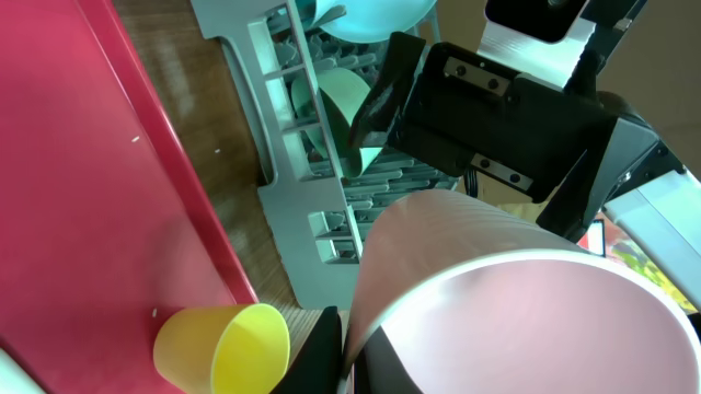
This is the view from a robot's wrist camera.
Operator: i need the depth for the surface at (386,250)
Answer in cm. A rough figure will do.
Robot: 10 cm.
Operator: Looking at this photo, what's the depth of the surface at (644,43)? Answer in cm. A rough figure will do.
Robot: 62 cm.
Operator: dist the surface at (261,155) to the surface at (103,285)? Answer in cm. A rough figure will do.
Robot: 19 cm.
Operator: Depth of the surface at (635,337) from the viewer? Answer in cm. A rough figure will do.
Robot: 8 cm.
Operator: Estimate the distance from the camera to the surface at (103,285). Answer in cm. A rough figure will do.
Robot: 25 cm.
